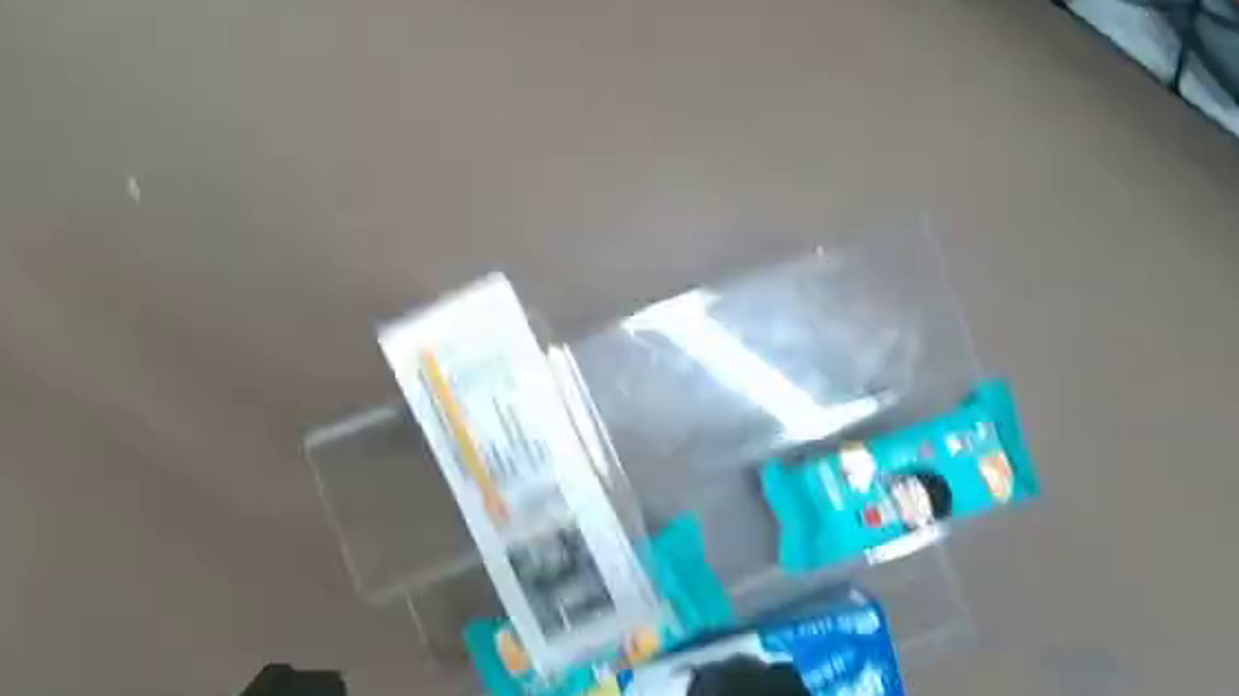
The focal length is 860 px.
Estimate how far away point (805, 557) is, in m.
0.405
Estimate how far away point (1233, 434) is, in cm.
51.6
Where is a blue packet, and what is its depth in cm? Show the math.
Position in the image: (957, 465)
Endpoints: (778, 517), (1020, 435)
Span in the image = sqrt((1020 - 778)**2 + (517 - 435)**2) = 256 px
True span ~ 11.8 cm
Distance from the camera = focal length * true span / span in the image = 860 * 11.8 / 256 = 39.6 cm
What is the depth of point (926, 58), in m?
0.505
